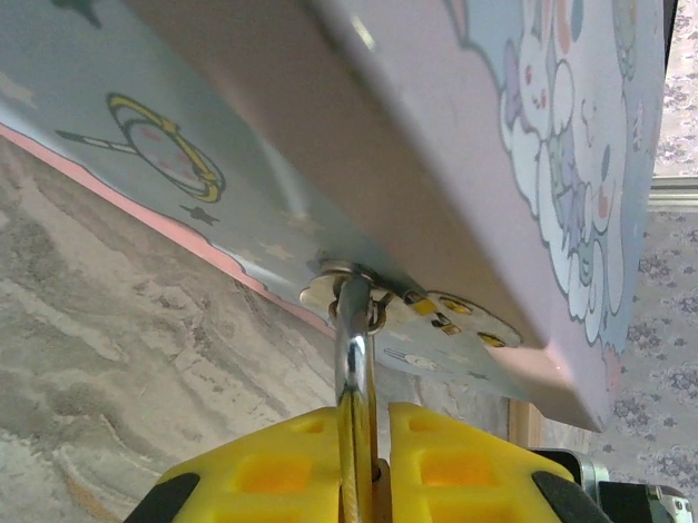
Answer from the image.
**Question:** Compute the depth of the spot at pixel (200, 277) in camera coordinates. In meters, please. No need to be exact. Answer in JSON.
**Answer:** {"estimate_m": 0.11}

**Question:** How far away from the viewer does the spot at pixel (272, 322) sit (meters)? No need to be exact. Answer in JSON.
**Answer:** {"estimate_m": 0.12}

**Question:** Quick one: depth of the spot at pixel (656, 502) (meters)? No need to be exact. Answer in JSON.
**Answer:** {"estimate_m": 0.15}

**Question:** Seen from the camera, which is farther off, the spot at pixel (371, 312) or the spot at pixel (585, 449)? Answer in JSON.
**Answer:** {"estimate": "spot at pixel (585, 449)"}

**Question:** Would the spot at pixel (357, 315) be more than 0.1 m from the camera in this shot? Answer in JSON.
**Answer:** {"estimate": false}

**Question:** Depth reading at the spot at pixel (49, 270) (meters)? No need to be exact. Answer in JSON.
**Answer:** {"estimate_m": 0.08}

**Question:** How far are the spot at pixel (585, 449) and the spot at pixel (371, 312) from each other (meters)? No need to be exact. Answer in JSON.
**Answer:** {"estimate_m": 0.59}

